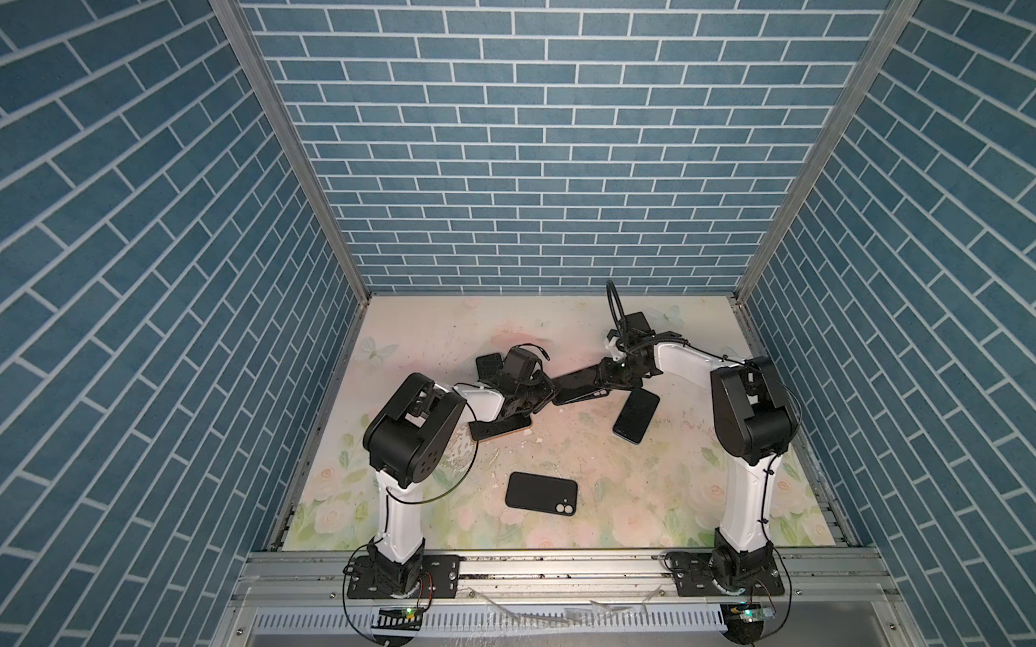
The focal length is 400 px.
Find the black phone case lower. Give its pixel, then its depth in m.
(527, 490), 0.854 m
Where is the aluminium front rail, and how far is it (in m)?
(254, 578), 0.757 m
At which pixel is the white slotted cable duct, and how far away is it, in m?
(261, 621), 0.712 m
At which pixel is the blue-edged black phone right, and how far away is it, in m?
(631, 425), 0.967 m
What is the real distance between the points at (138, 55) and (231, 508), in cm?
73.5
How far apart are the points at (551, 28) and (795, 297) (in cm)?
84.5
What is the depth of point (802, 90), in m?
0.830
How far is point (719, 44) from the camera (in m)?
0.764
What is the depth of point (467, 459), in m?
0.904
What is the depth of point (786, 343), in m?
1.063
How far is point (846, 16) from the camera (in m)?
0.736
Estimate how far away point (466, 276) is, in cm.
122.0
